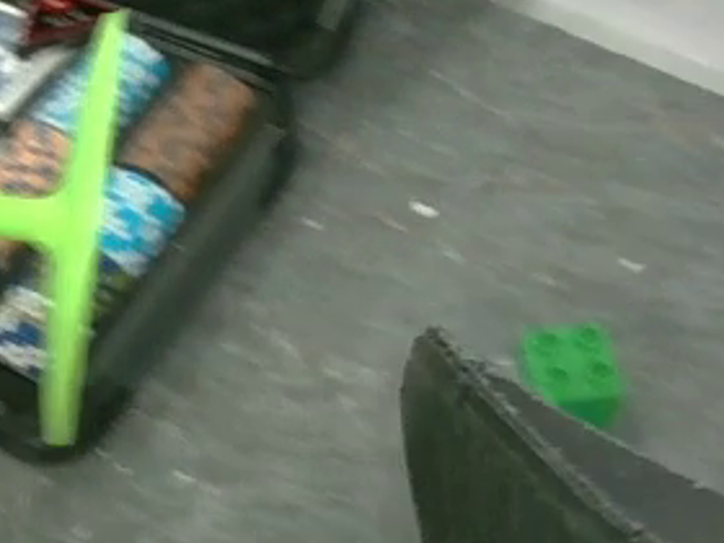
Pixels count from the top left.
The z-distance from the camera to the point at x=608, y=376 is 43 cm.
Given the point at x=402, y=523 and the point at x=564, y=169, the farther one from the lens is the point at x=564, y=169.
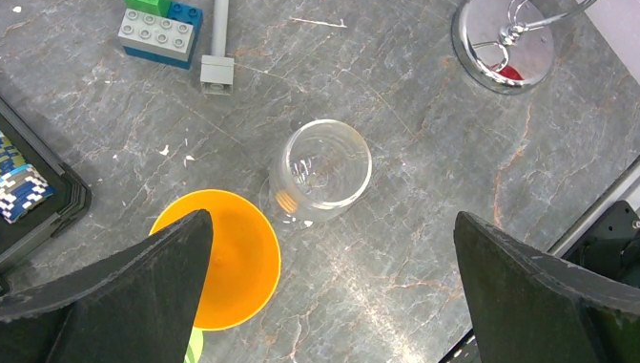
The z-distance from the camera to the point at x=571, y=348 is 7 cm.
Given the point at x=11, y=168 and the point at x=178, y=83, the farther one from the lens is the point at x=178, y=83.
